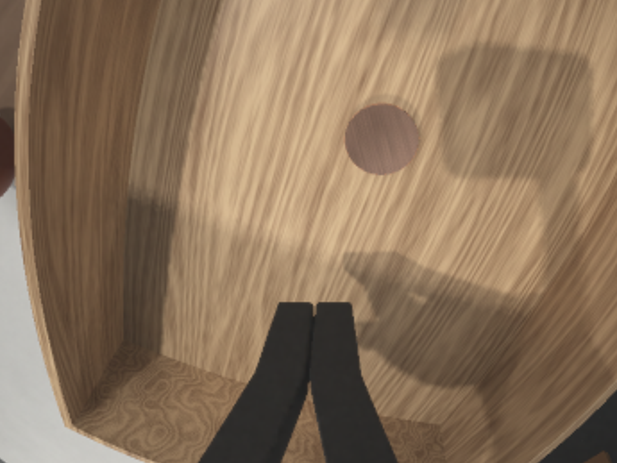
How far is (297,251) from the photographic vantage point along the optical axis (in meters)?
0.158

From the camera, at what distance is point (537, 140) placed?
125mm

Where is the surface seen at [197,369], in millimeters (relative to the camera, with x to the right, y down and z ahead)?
(-60, 74, 203)

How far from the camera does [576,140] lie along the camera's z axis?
12.3 centimetres

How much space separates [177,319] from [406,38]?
15.8 cm

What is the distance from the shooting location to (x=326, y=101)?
0.128 metres

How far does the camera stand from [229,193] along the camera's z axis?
149 millimetres

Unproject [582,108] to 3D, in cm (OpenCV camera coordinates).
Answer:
(9.9, -4.2, 11.7)

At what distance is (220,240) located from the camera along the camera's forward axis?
16.0 cm

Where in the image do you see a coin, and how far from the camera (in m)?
[381, 138], 0.130 m

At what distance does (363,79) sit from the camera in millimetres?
123

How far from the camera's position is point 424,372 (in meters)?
0.188
